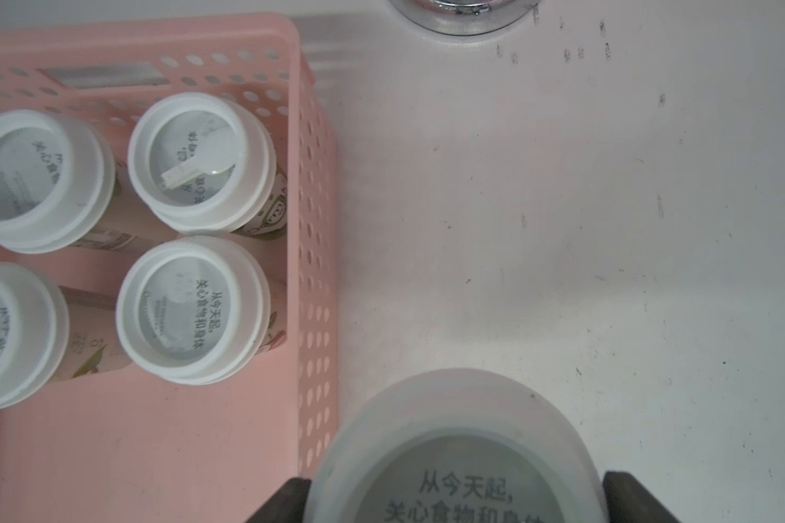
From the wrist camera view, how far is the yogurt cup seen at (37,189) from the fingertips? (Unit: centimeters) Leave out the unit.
25.7

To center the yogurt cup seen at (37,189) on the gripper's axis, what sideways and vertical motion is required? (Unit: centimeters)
left: 21.8; up: 4.4

